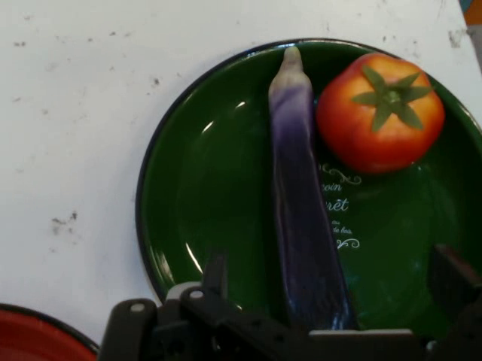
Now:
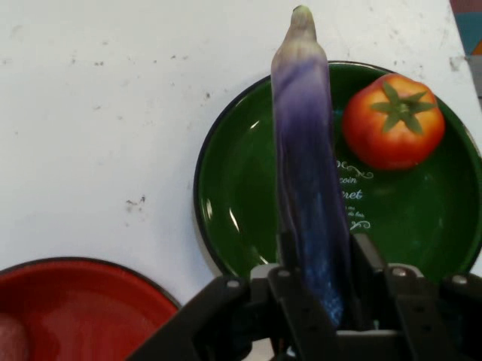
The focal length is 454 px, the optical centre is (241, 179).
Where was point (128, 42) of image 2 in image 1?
[55, 16]
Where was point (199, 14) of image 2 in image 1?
out of view
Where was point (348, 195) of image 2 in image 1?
[331, 207]
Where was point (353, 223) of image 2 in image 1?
[339, 242]
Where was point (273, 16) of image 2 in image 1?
out of view
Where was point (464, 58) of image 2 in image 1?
[466, 31]
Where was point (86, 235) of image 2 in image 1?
[1, 264]
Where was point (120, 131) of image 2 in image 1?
[45, 129]
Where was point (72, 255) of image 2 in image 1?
out of view
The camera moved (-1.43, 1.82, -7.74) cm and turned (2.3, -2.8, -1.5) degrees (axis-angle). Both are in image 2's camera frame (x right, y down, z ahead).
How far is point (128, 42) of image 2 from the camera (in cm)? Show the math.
Match in image 1: (55, 16)
Lens distortion: small
Corrected for the turn = (55, 16) rotated by (-2.3, 2.8, 1.5) degrees = (87, 35)
Disparity in x = 87 - 128 = -41 px
Pixels from centre = 87 - 241 = -154 px
Depth = (focal length * move right - pixels from centre * move ahead) / disparity = (454 * (-1.43) - (-154) * (-7.74)) / (-41) = (-649.22 - 1191.96) / (-41) = -1841.18 / (-41) = 44.9 cm
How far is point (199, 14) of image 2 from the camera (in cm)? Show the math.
Match in image 1: out of view, so can't triangulate
Estimated depth: about 46.2 cm
